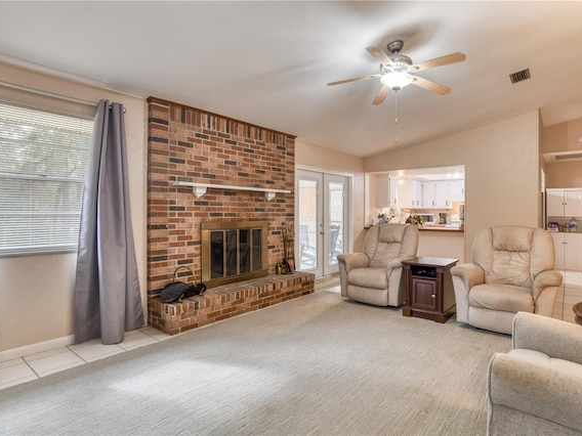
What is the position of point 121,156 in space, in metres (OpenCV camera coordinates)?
(-1.70, -0.62, 3.54)

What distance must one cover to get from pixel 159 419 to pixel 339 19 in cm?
303

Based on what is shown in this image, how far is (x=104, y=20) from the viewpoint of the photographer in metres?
2.49

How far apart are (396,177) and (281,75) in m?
5.17

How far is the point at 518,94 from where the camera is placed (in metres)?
4.79

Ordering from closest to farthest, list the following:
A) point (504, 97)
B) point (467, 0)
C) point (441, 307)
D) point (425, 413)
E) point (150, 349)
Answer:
1. point (425, 413)
2. point (467, 0)
3. point (150, 349)
4. point (441, 307)
5. point (504, 97)

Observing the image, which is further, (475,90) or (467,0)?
(475,90)

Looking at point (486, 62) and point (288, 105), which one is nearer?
point (486, 62)

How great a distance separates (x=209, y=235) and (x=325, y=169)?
112 inches

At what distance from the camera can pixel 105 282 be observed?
3.36 metres

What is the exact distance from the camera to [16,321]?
10.1 feet

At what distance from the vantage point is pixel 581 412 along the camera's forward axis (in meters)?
1.32

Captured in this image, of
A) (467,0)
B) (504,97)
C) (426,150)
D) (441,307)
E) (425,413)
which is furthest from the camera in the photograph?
(426,150)

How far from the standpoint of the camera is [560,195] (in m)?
7.79

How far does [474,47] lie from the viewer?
326 centimetres

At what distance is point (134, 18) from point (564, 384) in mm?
3256

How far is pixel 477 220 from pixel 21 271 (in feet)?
21.4

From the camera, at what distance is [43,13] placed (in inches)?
93.6

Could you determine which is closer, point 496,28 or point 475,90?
point 496,28

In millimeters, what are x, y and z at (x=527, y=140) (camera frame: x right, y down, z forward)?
(3973, -1301, 5636)

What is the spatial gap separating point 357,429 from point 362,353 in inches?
42.9

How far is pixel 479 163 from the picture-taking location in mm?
6110

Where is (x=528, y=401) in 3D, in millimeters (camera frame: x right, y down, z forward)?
(1016, 787, 1436)
